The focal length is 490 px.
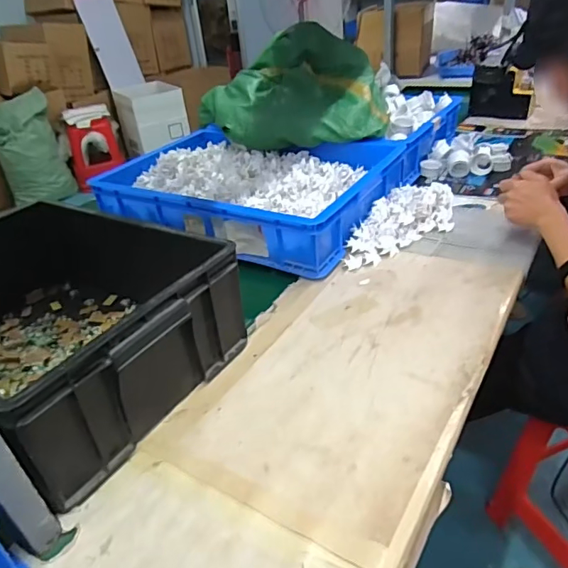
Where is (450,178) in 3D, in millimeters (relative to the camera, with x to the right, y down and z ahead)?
(414, -262, 1229)

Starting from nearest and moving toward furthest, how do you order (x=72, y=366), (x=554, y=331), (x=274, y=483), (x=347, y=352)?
(x=72, y=366) → (x=274, y=483) → (x=347, y=352) → (x=554, y=331)

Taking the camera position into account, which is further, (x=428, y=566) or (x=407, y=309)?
(x=428, y=566)

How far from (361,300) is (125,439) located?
424 millimetres

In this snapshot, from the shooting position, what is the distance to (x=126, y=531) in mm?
510

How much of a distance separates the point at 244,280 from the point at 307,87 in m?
0.55

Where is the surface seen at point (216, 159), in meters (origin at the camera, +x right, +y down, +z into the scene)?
(-0.154, -0.287, 1.136)

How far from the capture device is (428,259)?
924 millimetres

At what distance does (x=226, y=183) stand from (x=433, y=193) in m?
0.44

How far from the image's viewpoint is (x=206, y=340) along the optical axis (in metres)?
0.68

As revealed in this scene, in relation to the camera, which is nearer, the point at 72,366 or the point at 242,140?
the point at 72,366

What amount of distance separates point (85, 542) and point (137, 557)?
6.1 centimetres

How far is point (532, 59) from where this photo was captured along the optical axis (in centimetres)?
77.2

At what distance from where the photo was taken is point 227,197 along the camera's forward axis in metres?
1.00

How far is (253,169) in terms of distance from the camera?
1162mm

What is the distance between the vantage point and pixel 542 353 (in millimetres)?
921

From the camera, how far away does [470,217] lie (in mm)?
1032

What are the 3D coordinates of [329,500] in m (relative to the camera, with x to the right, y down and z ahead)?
(0.047, 0.227, 0.518)

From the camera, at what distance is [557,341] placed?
903 mm

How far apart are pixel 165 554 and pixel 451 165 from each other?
1076 mm

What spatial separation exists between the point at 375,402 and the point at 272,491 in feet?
0.58

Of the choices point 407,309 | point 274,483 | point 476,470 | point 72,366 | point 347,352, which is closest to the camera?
point 72,366

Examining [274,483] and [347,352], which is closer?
[274,483]
